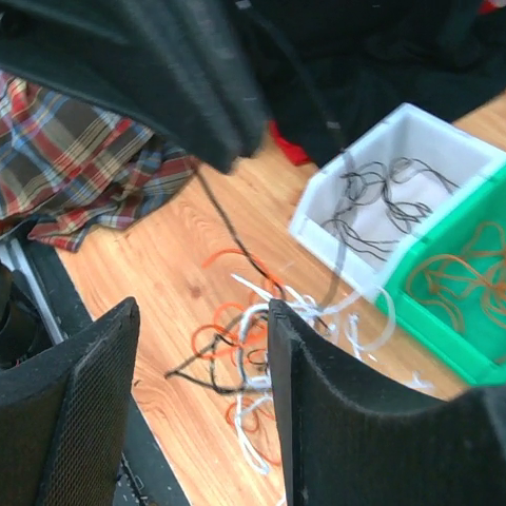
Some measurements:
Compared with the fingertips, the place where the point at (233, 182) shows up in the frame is higher.
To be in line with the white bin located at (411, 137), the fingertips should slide 21.0 centimeters right.
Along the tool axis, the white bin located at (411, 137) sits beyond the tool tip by 33.0 centimeters.
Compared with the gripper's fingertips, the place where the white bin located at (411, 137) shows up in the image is higher.
